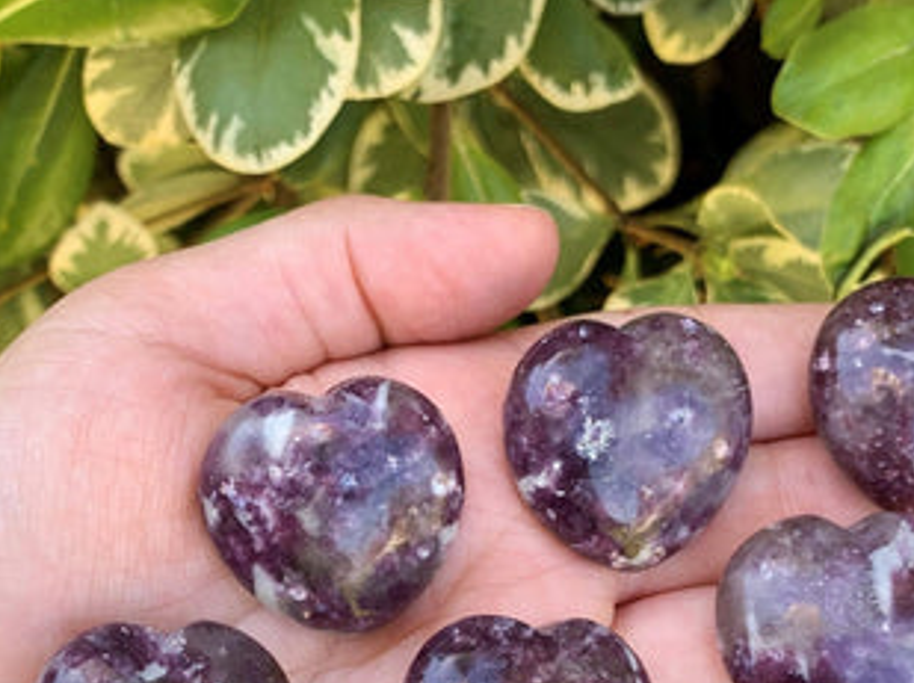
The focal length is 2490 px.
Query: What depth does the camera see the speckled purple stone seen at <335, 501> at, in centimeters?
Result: 29.8
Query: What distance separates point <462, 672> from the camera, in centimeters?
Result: 29.2
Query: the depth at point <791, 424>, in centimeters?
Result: 33.0
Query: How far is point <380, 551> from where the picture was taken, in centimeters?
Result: 30.0
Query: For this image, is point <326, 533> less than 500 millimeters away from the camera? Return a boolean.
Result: true
